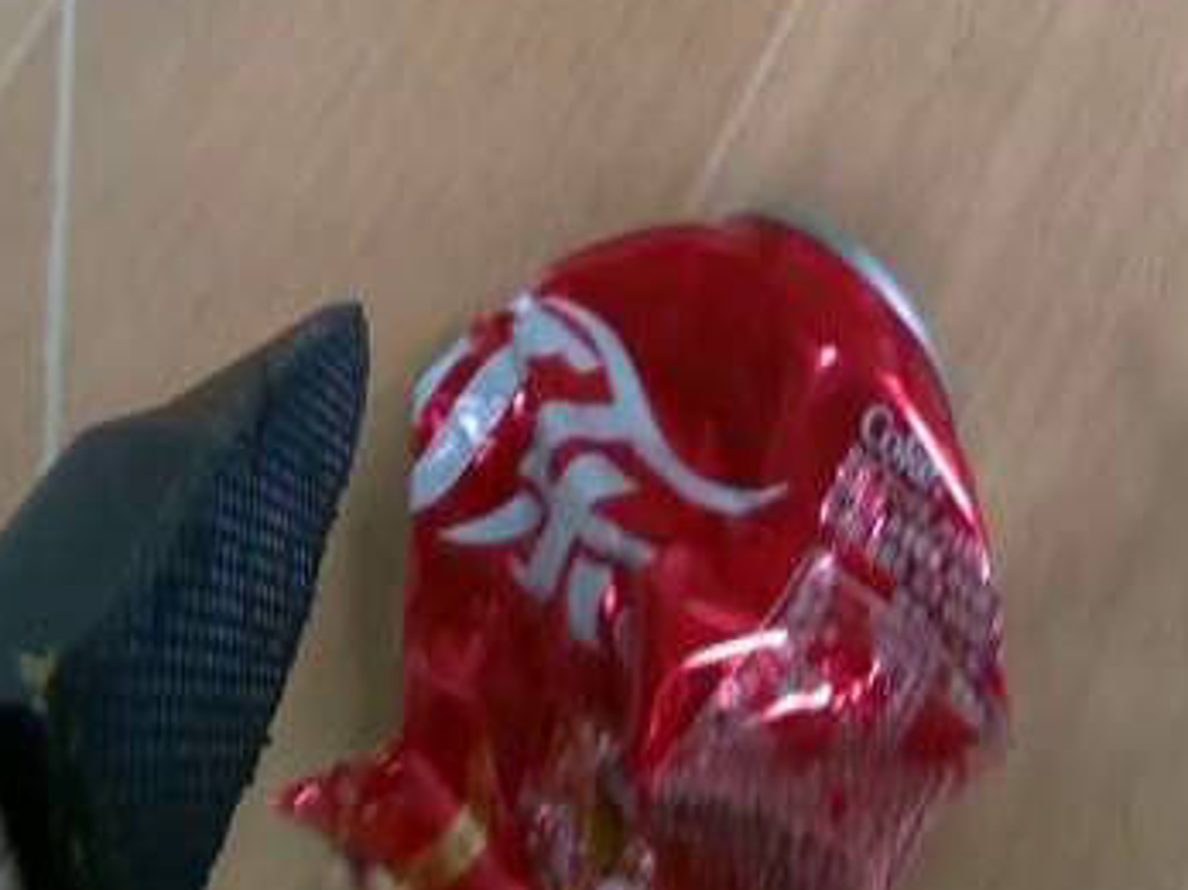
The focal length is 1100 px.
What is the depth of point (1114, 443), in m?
0.179
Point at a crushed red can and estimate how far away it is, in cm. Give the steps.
Position in the image: (703, 624)
Edge pixels: (404, 650), (925, 821)
Size in pixels = √((925 − 404)² + (821 − 650)²) = 548 px
True size ≈ 7.4 cm
Depth = focal length × true size ÷ size in pixels = 1100 × 7.4 ÷ 548 = 14.9 cm
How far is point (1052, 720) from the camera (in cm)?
17.0
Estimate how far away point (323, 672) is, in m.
0.194
